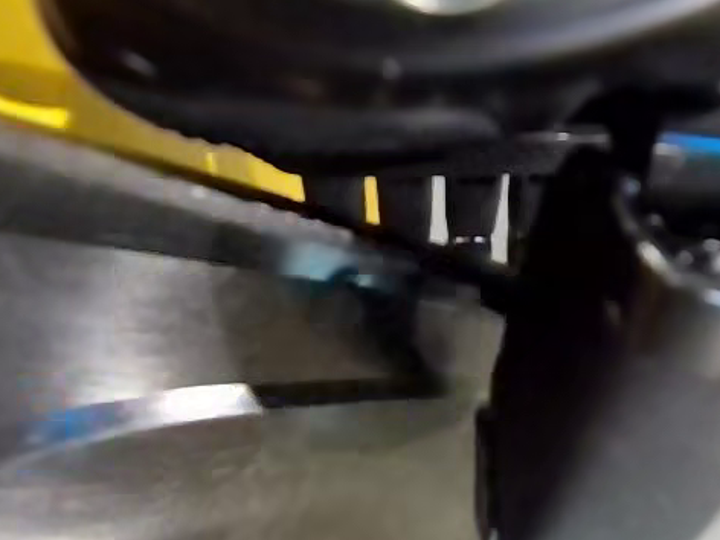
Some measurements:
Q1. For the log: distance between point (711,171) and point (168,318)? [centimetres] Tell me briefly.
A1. 7.8 cm

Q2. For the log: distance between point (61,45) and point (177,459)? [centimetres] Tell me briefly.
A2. 6.8 cm

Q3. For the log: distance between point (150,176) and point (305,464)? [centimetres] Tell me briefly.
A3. 6.5 cm

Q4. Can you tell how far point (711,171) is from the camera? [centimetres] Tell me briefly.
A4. The camera is 4.5 cm from point (711,171).

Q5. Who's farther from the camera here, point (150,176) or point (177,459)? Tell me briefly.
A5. It's point (177,459).

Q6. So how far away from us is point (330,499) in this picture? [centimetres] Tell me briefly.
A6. Roughly 10.4 cm from the viewpoint.

